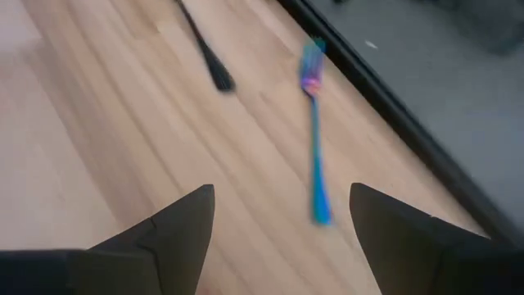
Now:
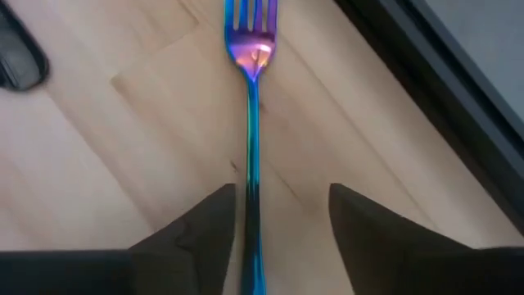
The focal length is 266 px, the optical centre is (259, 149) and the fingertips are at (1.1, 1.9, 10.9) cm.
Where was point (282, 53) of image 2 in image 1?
[324, 91]
